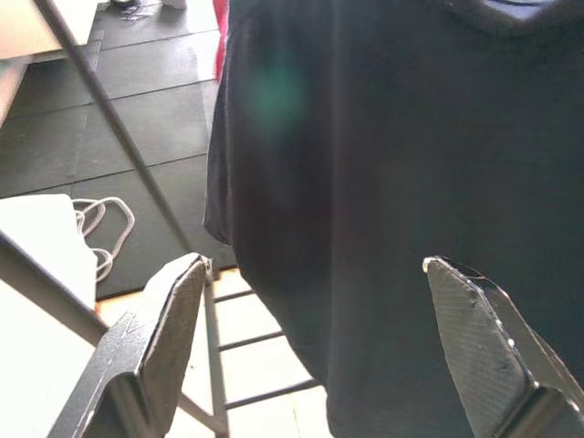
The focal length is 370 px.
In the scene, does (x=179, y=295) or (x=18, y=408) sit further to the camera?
(x=18, y=408)

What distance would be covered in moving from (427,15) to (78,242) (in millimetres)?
657

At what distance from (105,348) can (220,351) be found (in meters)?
0.781

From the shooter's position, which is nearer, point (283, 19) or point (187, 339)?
point (187, 339)

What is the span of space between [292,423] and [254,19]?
0.727 meters

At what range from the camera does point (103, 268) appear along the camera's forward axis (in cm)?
92.8

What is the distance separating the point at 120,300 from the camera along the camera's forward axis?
0.883 meters

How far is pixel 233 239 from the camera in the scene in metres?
0.321

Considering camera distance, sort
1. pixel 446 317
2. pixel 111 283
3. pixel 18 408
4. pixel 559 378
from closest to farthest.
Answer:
pixel 559 378
pixel 446 317
pixel 18 408
pixel 111 283

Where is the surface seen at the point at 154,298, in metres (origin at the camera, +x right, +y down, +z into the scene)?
(-0.031, 0.018, 0.083)

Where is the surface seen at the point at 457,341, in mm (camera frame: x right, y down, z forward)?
(40, 30, 90)

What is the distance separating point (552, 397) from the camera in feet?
0.207

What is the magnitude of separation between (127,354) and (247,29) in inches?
8.55

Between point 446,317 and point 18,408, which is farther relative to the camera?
point 18,408

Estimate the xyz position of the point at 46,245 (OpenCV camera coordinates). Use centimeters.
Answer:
(-40.4, 4.5, 60.4)

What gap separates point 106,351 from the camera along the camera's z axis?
7.0cm

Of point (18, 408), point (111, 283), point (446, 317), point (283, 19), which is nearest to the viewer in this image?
point (446, 317)

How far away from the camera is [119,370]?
0.065m

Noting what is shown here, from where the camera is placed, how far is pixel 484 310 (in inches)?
3.17

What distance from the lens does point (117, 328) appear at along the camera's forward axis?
77 mm

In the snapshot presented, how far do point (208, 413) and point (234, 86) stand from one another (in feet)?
2.108

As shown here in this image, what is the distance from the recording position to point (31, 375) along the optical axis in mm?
467

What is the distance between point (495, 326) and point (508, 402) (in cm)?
1.4
